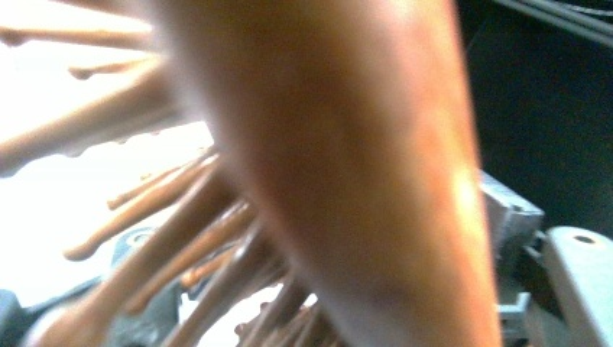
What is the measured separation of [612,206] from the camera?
11.97 inches
